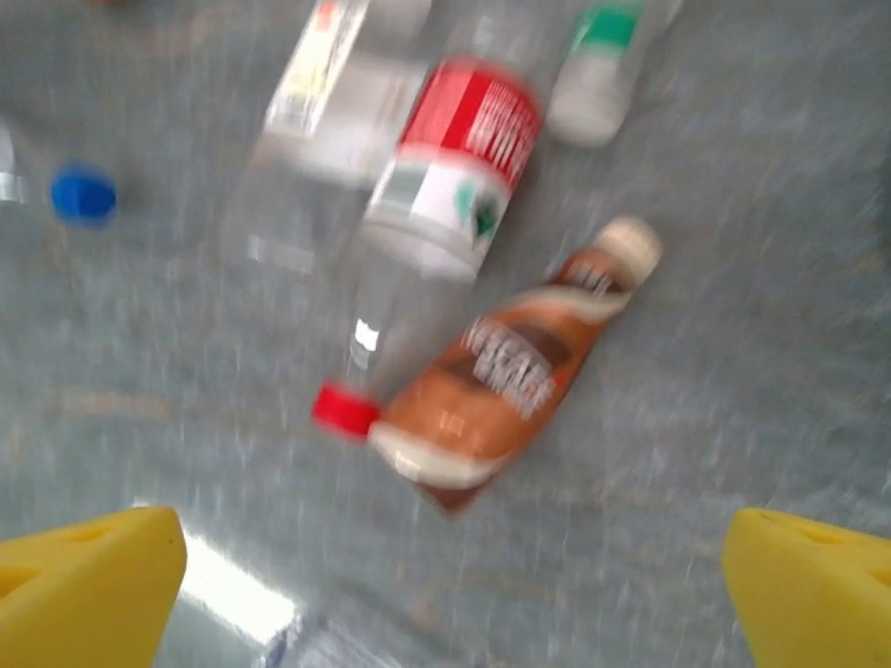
From the camera's view, which side of the brown bottle at column 508, row 377 should I push, right or left, to slide it toward the white-label bottle at column 327, row 84? right
If the brown bottle at column 508, row 377 is struck on the side facing toward the white-label bottle at column 327, row 84, which way does it get knocked from the camera's view, left or right? right
If the image is read out row by row starting from the top, is the brown bottle at column 508, row 377 reached before the red-label bottle at column 460, row 153? no
